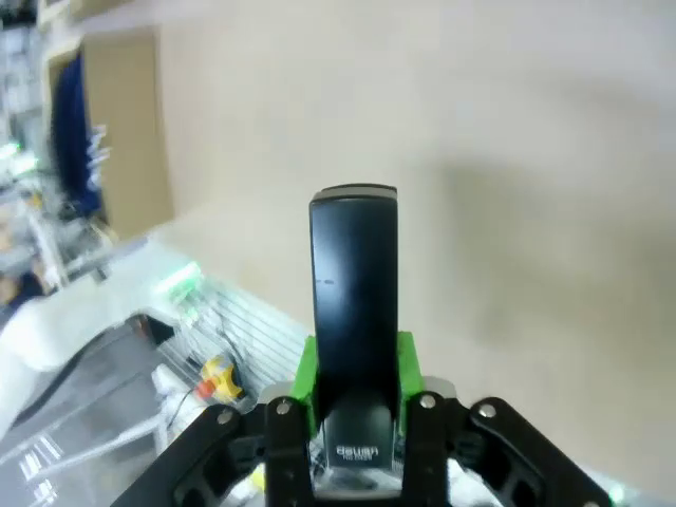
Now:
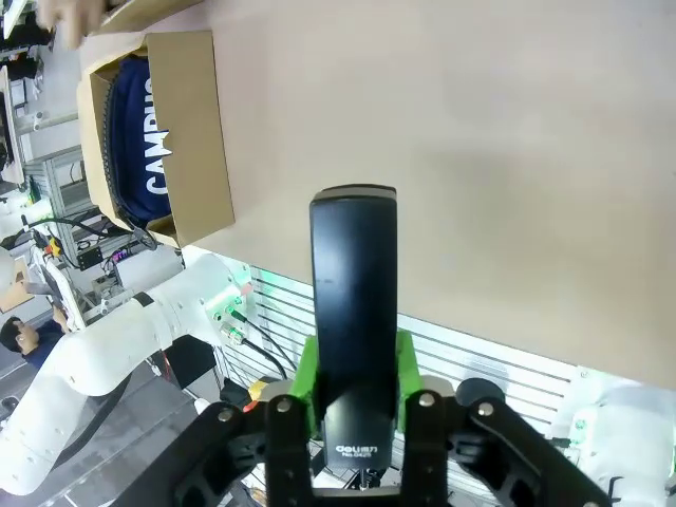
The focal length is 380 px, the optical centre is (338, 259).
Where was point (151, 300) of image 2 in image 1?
[108, 276]
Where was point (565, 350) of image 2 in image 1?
hidden
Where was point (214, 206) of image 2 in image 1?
[154, 202]
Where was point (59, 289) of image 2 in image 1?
[40, 243]
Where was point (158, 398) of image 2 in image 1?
[135, 351]
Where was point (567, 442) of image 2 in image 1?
hidden
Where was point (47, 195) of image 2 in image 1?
[31, 148]
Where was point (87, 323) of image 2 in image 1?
[65, 277]
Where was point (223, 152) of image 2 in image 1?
[164, 148]
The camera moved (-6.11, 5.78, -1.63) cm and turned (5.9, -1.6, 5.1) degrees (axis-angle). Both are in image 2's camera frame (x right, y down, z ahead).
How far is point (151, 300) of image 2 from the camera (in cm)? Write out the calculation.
Same point in image 1: (108, 276)
Lens distortion: too large to triangulate
Depth by eye ≈ 64.6 cm
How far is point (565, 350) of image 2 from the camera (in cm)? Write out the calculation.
Same point in image 1: hidden, so can't triangulate
Depth by eye ≈ 28.5 cm
